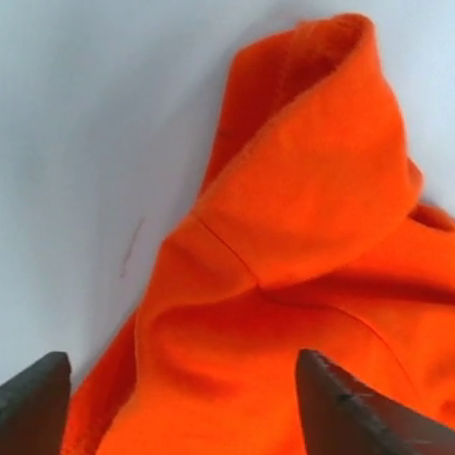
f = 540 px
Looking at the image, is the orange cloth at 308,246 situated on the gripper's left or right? right
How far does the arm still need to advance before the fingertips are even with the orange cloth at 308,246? 4.5 cm
